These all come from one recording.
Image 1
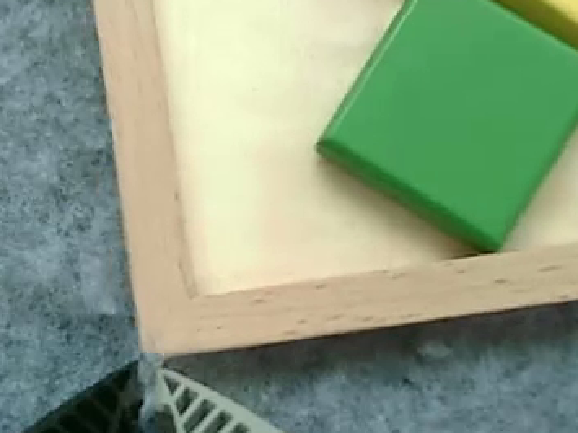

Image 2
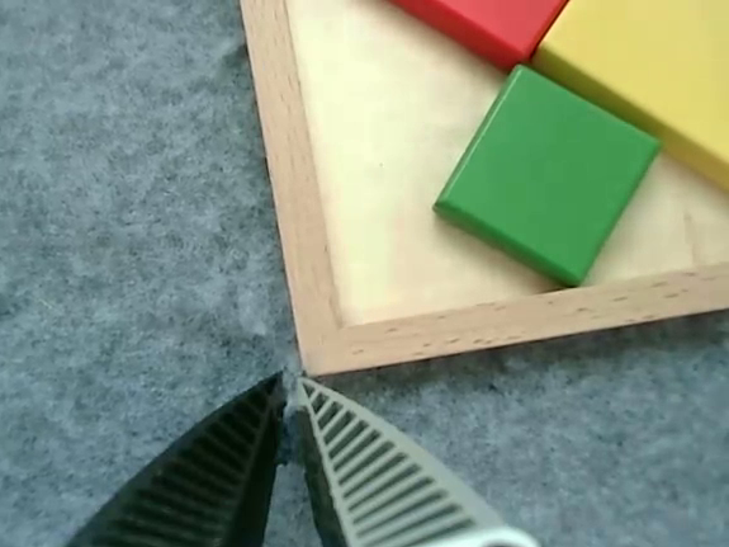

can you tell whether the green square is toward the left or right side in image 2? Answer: right
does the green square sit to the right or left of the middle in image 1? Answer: right
